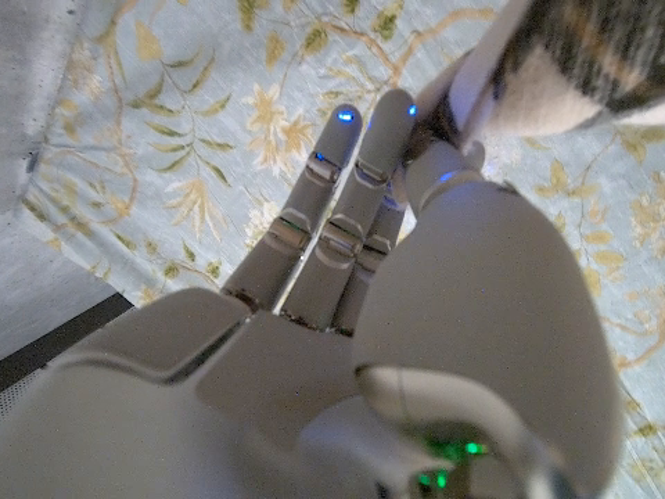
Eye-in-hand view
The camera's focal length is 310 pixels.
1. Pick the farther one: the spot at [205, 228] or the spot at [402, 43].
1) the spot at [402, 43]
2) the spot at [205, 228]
2) the spot at [205, 228]
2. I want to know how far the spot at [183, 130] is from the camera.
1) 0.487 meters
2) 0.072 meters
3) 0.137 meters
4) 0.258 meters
1) 0.487 meters
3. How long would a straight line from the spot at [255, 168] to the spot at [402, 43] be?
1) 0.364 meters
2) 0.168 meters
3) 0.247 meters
3) 0.247 meters
